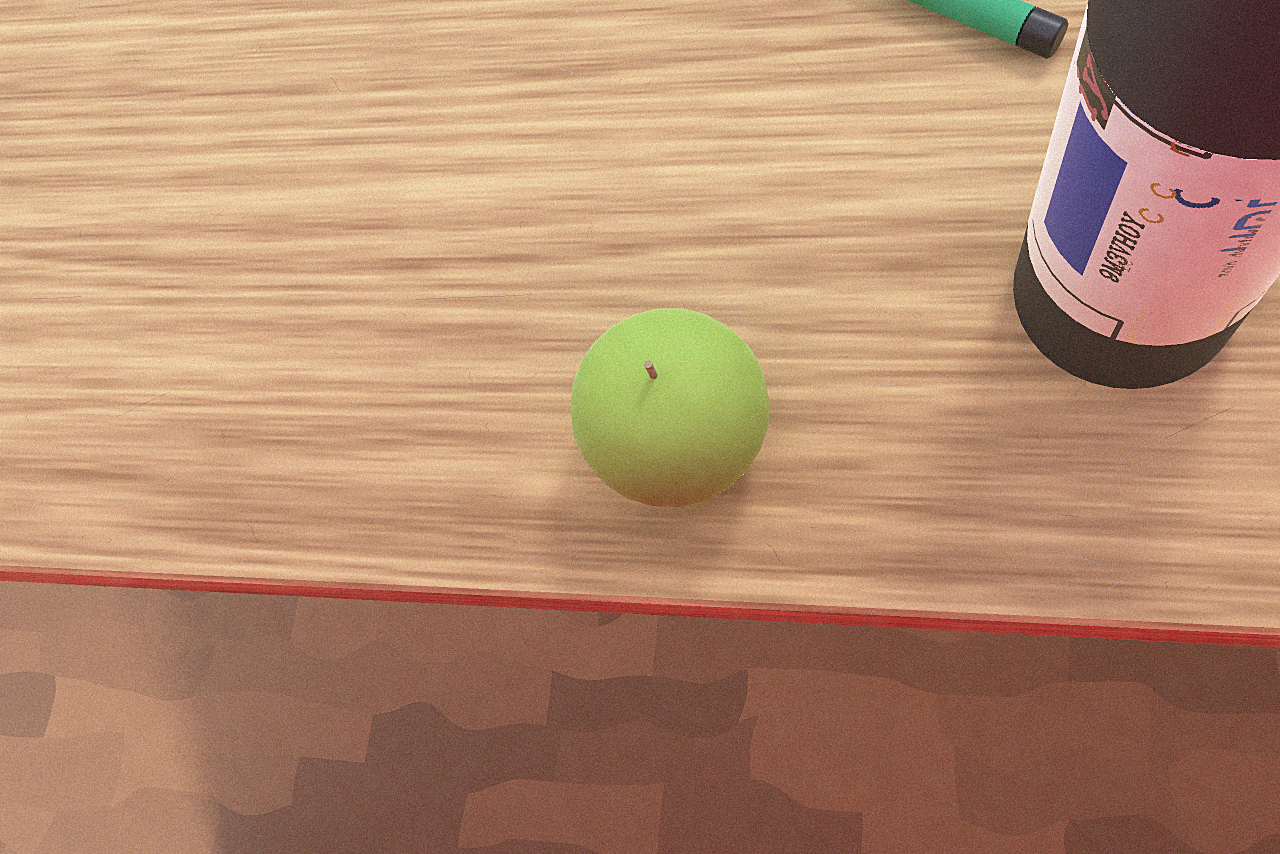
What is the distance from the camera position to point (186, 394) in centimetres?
46.7

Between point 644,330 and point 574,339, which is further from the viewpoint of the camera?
point 574,339

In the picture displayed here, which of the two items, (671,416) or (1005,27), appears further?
(1005,27)

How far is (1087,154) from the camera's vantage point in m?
0.298

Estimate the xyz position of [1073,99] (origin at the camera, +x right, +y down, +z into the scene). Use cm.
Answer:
(11.1, -8.4, 29.6)

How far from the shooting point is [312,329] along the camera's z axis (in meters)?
0.466

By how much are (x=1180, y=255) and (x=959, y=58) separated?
176 millimetres

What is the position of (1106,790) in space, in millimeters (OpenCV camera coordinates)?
(428, 333, 1059)

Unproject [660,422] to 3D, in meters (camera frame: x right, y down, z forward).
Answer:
(0.006, -0.001, 0.361)

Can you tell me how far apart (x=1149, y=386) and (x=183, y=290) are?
378 mm

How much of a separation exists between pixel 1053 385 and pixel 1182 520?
6.1 cm

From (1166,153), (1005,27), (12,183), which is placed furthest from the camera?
(12,183)

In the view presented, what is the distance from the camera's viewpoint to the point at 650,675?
1168 mm

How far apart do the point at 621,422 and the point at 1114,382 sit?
0.171 metres

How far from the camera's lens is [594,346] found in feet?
1.260

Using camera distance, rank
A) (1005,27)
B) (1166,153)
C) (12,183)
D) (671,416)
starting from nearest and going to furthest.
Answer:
(1166,153)
(671,416)
(1005,27)
(12,183)

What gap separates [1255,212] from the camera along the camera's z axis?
0.280m

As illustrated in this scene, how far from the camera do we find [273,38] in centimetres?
51.7

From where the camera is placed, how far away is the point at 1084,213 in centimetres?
31.7

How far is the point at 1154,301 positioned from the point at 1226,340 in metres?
0.066

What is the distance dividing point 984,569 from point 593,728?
0.832 m

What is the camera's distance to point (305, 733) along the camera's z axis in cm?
121.6
